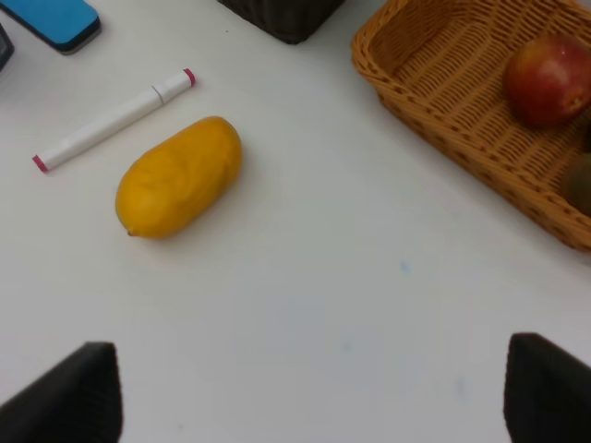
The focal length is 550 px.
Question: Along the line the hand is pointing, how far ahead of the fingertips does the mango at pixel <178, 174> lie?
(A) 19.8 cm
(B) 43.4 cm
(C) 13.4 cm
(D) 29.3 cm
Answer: D

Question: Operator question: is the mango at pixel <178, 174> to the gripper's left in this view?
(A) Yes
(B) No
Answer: A

